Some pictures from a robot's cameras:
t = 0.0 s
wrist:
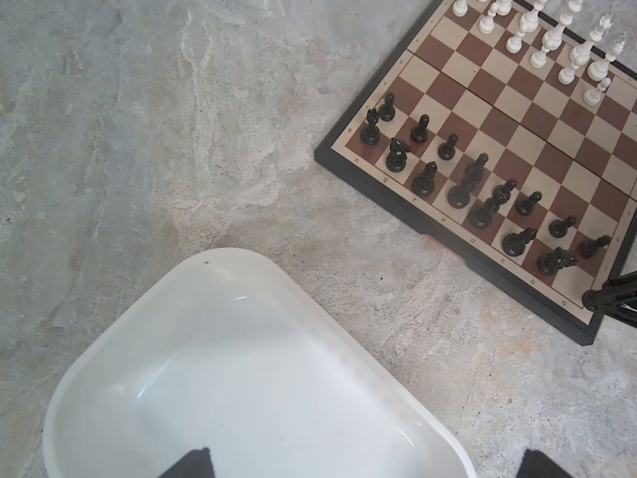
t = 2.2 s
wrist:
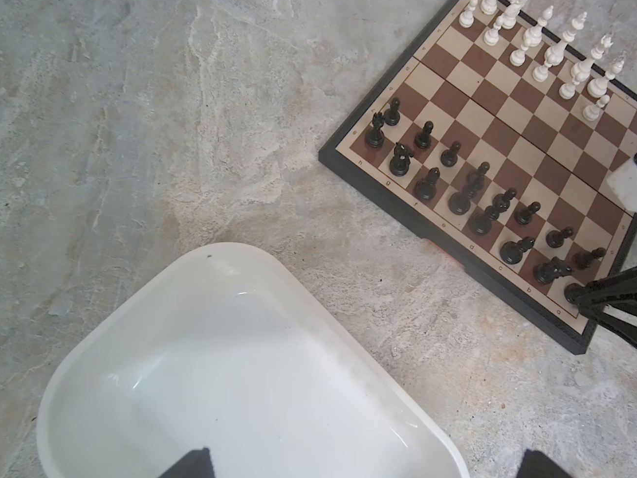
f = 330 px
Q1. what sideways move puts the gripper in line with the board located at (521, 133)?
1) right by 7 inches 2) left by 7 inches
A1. 1

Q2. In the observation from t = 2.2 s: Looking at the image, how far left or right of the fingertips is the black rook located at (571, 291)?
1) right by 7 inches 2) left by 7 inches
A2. 1

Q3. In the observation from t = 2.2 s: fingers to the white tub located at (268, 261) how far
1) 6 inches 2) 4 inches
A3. 1

